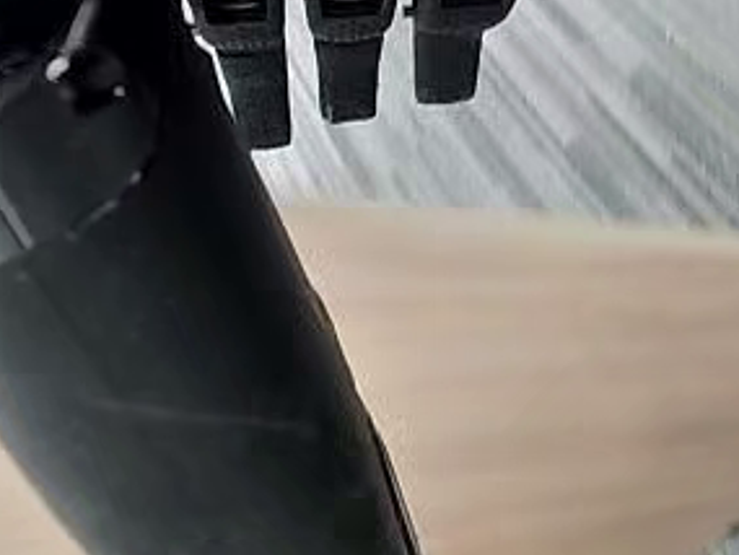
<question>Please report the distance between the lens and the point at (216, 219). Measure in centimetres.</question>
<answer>6.4 centimetres</answer>
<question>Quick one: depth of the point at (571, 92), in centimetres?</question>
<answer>87.7 centimetres</answer>
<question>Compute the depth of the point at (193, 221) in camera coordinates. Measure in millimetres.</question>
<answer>62 millimetres</answer>
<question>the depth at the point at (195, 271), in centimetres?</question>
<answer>6.3 centimetres</answer>
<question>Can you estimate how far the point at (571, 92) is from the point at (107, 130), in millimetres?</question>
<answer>876 millimetres</answer>
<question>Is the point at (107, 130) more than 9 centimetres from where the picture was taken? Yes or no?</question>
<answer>no</answer>
